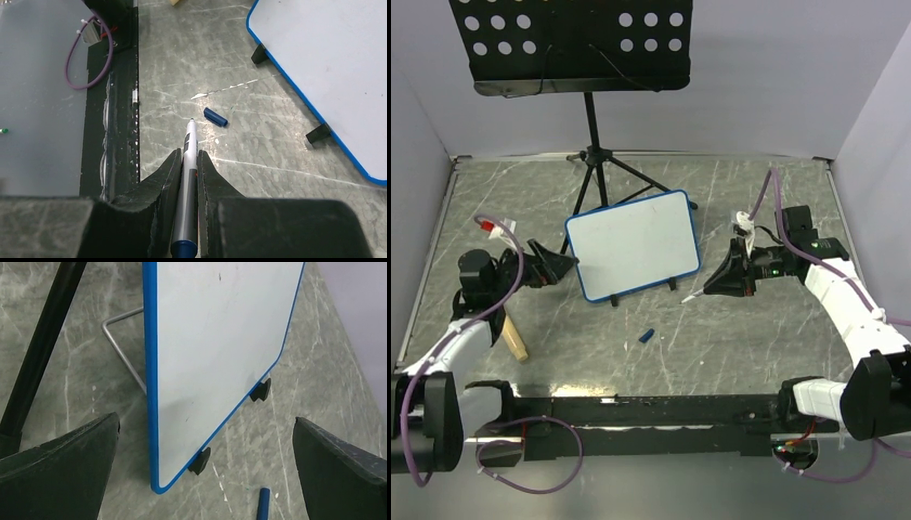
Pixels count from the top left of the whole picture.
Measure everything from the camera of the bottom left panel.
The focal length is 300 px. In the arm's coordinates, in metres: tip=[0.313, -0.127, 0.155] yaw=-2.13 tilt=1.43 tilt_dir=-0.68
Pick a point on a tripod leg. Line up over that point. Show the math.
Tripod leg: at (55, 315)
Spot straight below the gripper: (92, 471)
Offset right in the image ≈ -0.071 m
Offset up in the image ≈ 0.068 m
Image right, in the arm's axes = (cos(yaw), sin(yaw)) = (cos(-2.13), sin(-2.13)) = (-0.531, -0.848)
Image up, in the arm's axes = (-sin(yaw), cos(yaw)) = (0.848, -0.531)
Move = offset right × image right + offset up × image up = -0.071 × (-0.531, -0.848) + 0.068 × (0.848, -0.531) = (0.095, 0.024) m
Goal = tip + move = (0.313, -0.127) + (0.095, 0.024) = (0.408, -0.103) m
Length of the move = √(0.095² + 0.024²) = 0.098 m
Lined up before the move (within 0.02 m)? 0.098 ≥ 0.02, so no
